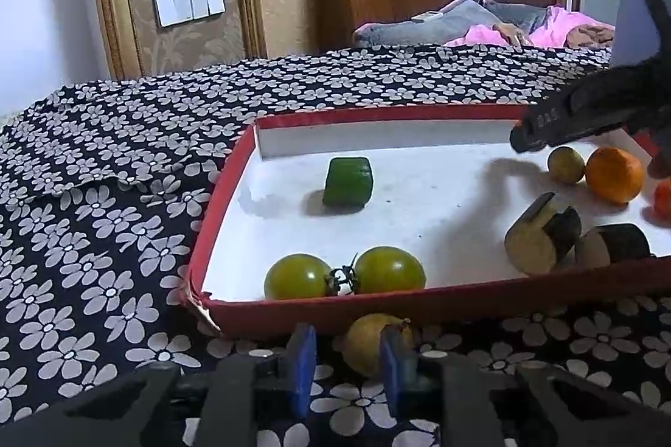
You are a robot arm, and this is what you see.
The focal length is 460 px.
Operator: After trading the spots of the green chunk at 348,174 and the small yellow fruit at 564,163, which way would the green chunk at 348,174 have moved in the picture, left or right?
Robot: right
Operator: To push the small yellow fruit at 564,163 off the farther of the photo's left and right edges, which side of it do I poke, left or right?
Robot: right
